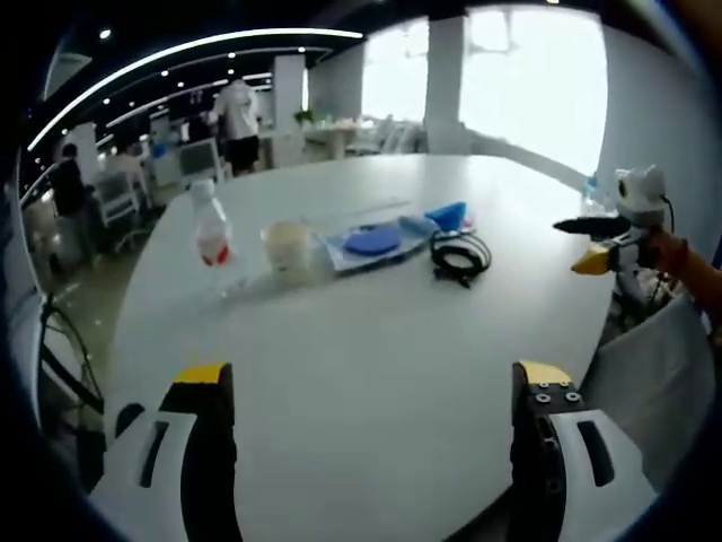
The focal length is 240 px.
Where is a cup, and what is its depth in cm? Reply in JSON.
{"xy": [287, 247], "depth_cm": 30.2}
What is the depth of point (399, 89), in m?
2.97
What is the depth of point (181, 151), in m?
1.36
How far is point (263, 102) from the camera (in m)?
4.30
